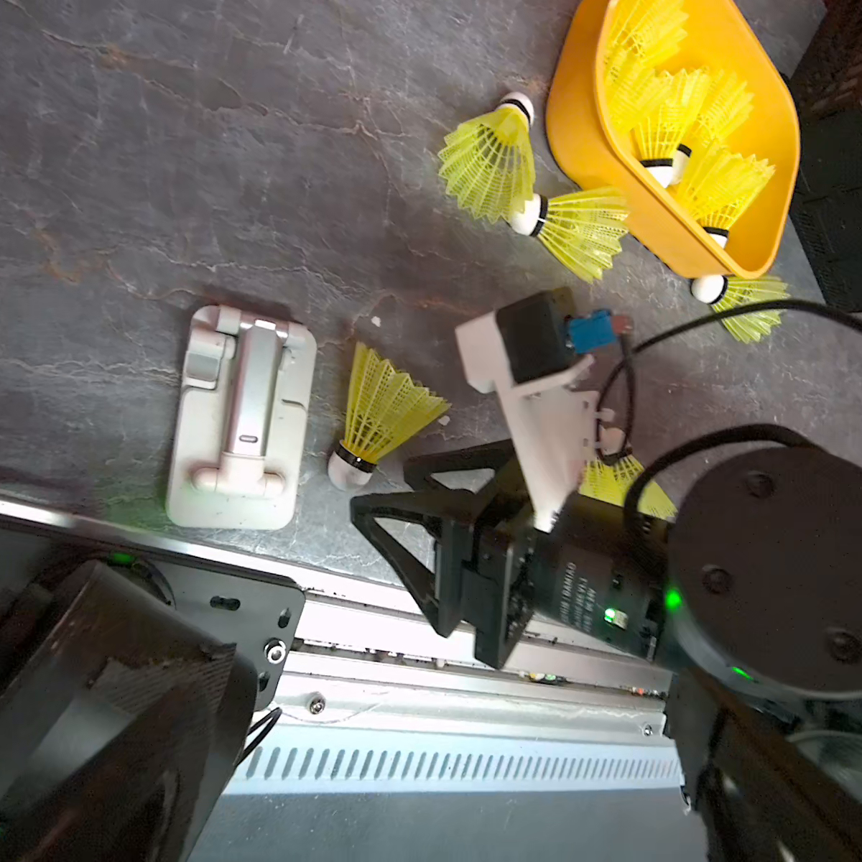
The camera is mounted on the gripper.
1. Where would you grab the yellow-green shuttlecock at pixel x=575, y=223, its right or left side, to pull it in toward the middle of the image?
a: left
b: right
a
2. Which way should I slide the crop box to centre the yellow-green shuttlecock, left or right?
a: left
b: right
b
